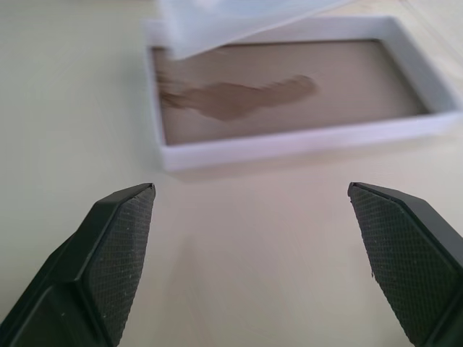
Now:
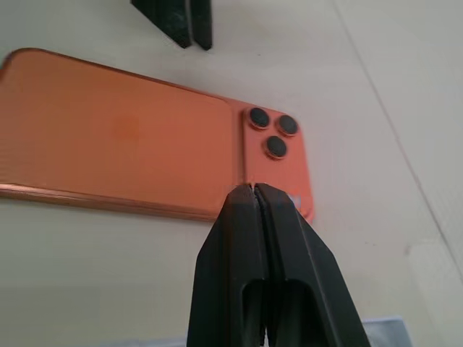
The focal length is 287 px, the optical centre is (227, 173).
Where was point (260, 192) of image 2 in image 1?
on the gripper
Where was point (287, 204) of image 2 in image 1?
on the gripper
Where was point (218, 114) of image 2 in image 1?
out of view
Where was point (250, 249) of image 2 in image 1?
on the gripper
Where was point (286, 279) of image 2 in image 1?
on the gripper
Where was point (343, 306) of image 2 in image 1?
on the gripper
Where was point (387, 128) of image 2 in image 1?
out of view
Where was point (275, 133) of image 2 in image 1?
out of view
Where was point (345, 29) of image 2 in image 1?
out of view
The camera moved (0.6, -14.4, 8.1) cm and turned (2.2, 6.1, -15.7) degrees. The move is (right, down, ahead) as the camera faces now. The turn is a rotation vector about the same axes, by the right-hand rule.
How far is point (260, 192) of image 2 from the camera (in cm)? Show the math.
In image 1: it moves with the camera, so can't triangulate
Estimated depth ≈ 8.5 cm
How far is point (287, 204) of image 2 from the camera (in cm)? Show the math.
In image 1: it moves with the camera, so can't triangulate
Estimated depth ≈ 7.6 cm
